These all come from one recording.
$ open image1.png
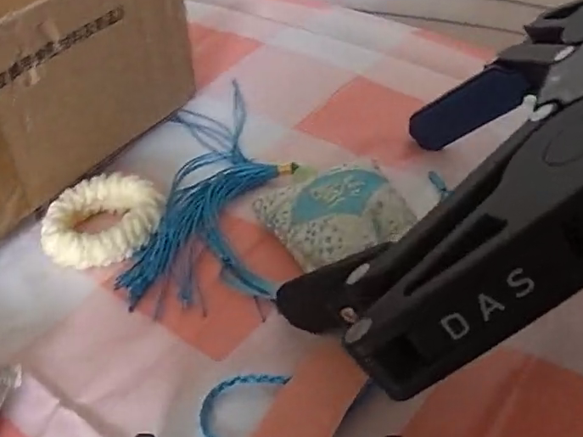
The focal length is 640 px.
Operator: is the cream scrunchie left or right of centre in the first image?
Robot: Left
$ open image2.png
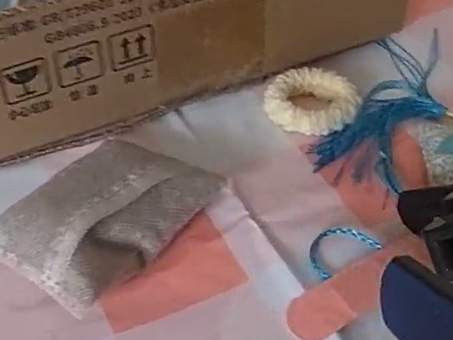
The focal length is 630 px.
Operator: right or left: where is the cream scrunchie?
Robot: Right
